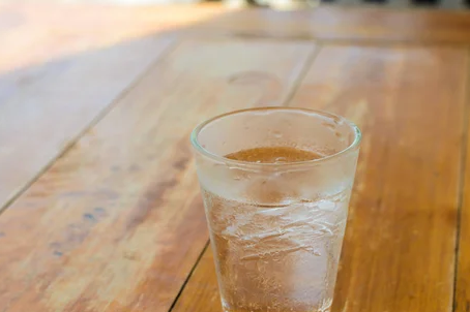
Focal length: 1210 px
Guess how far the clear glass at pixel (276, 217) is from the lens.
56.2 cm

Guess how far the glass rim at pixel (275, 164) is from the lens.
54.8 cm

What is the longest measurement of the glass rim at pixel (275, 164)?
8.0 cm

